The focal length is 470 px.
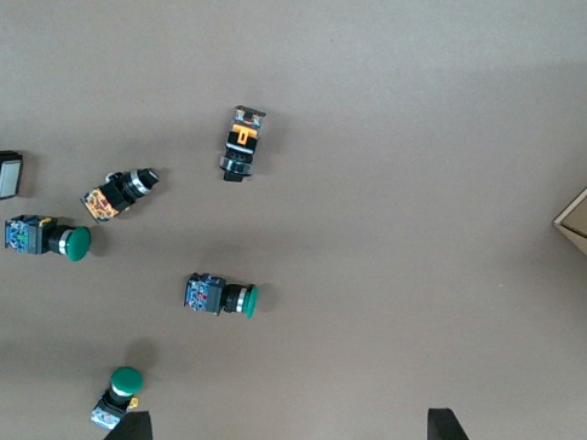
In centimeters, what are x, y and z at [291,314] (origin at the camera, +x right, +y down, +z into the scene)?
(-0.3, 11.5, 56.3)

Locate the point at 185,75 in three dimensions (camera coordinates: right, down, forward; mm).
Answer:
(-109, -147, 493)

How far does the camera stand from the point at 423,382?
58.2 centimetres

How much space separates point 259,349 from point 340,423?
153 millimetres

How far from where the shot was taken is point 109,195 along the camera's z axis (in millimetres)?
502

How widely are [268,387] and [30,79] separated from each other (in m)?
0.437

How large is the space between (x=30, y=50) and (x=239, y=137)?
0.226 m

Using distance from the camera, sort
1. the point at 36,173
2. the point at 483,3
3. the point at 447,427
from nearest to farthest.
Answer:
the point at 447,427
the point at 483,3
the point at 36,173

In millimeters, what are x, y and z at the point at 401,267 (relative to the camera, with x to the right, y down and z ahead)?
(126, 56, 541)

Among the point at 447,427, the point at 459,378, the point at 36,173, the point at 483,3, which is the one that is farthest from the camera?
the point at 459,378

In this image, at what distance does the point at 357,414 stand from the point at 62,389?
1.252ft

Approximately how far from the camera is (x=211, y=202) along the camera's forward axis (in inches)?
20.79

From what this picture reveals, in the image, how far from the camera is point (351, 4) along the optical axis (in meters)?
0.469

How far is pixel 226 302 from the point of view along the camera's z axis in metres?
0.538

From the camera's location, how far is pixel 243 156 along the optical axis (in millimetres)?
489

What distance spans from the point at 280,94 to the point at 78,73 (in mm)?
206

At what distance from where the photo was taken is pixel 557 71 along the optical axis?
1.566ft

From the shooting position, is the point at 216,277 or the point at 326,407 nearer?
the point at 216,277

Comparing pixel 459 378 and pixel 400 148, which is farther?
pixel 459 378

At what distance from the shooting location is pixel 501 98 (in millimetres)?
487

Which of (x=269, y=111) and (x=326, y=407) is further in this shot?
(x=326, y=407)

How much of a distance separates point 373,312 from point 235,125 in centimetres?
27.0

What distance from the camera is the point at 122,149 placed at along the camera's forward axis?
0.515 meters
